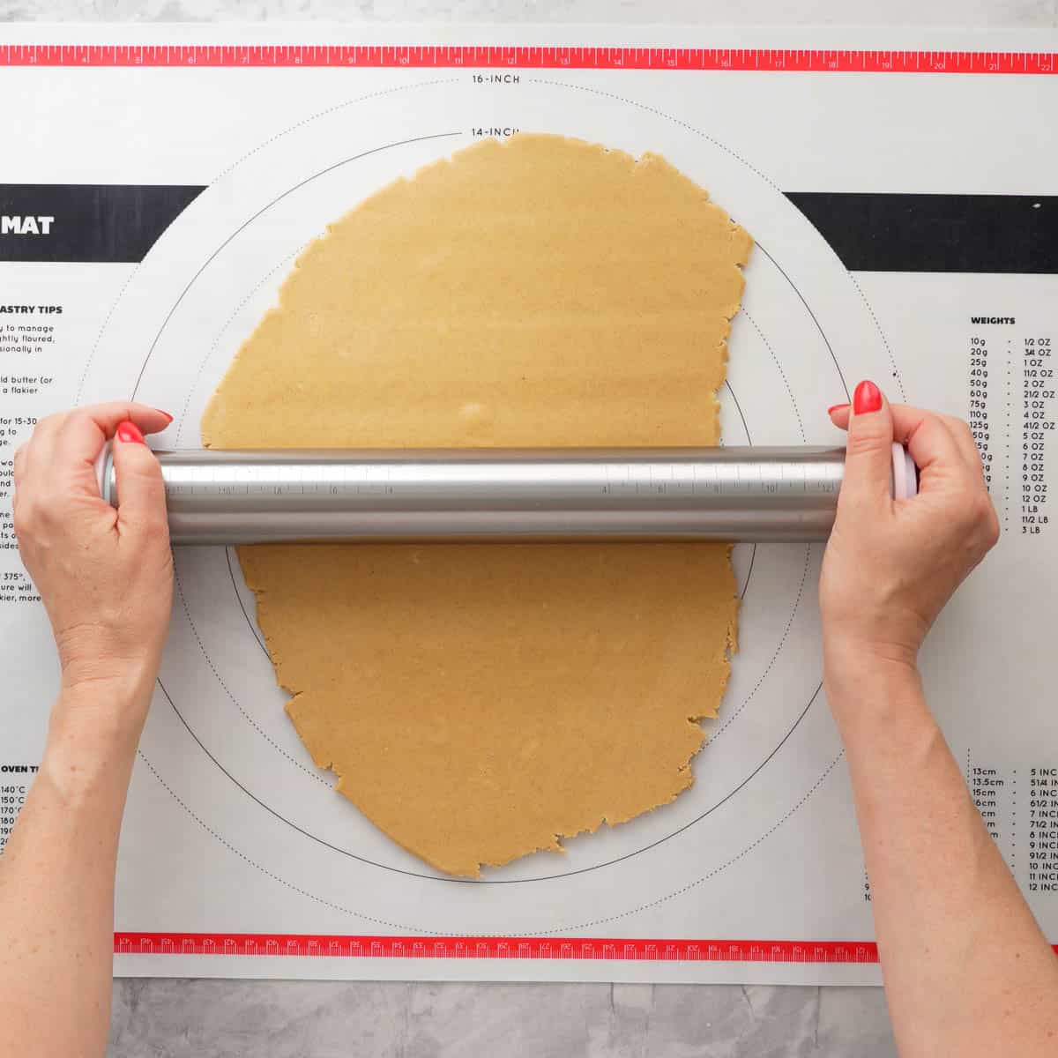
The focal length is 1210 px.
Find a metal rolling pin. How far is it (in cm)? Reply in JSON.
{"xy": [504, 495], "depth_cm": 54.5}
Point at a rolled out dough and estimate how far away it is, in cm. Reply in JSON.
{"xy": [498, 363], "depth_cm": 58.6}
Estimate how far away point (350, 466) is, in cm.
54.6
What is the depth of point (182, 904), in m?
0.593
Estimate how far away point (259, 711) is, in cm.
59.6
